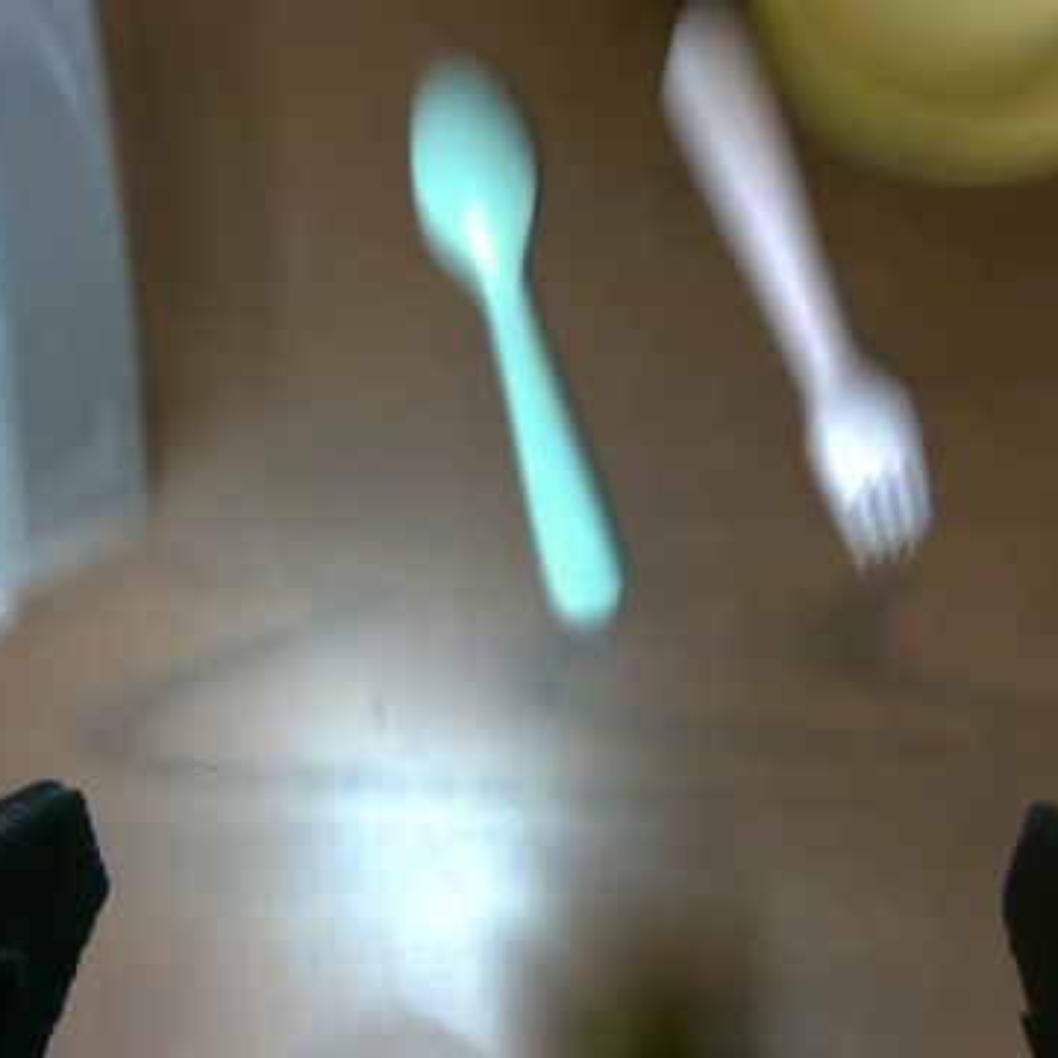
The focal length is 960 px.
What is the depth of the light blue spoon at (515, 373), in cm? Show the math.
Actual size ≈ 16.5 cm
Opposite edges: (450, 64), (569, 625)
Size in the image = √((569 − 450)² + (625 − 64)²) = 573 px
Depth = focal length × actual size / size in the image = 960 × 16.5 / 573 = 27.6 cm
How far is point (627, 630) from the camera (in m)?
0.294
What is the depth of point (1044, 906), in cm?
8.9
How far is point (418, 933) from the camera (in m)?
0.314
